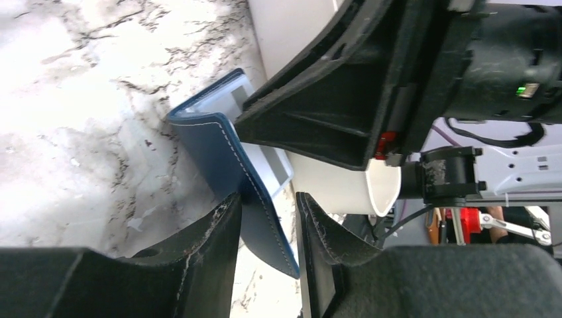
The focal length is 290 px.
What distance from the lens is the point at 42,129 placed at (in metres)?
0.129

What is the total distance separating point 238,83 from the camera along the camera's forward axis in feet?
0.692

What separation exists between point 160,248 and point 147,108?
119mm

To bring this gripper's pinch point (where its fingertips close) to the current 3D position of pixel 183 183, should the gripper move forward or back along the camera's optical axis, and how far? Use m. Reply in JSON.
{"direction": "forward", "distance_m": 0.037}

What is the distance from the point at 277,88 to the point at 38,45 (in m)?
0.117

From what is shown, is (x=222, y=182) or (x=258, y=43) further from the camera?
(x=258, y=43)

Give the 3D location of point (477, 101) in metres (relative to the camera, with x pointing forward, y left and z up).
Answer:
(0.133, -0.091, 0.028)

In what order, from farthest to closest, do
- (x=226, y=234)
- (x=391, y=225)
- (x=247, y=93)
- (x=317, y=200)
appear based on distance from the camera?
(x=391, y=225) → (x=317, y=200) → (x=247, y=93) → (x=226, y=234)

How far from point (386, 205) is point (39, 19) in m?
0.280

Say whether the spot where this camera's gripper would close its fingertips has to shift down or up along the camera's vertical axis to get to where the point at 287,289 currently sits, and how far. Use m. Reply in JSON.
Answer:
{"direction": "down", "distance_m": 0.098}

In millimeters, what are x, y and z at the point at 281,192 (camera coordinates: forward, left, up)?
(271, 2, -28)

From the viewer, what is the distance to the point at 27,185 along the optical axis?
4.83 inches

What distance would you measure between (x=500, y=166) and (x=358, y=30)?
1.196 feet

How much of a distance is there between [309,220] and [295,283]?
0.648ft

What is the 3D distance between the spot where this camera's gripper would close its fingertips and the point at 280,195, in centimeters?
12.0

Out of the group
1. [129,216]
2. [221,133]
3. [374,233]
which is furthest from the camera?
[374,233]

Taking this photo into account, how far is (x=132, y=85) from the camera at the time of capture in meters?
0.164

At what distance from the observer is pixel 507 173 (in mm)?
367

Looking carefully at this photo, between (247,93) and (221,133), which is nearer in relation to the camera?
(221,133)

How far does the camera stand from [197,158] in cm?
17.0

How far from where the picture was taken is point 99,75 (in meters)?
0.150

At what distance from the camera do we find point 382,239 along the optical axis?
471 millimetres

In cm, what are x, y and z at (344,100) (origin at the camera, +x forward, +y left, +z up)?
(14.7, -3.1, 3.2)

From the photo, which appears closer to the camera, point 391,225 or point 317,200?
point 317,200

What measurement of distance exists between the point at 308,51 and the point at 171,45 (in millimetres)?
93

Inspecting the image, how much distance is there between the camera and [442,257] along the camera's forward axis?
3.3 centimetres

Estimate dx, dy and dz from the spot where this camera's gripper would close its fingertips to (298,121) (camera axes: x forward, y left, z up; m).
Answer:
(0.013, -0.016, 0.042)
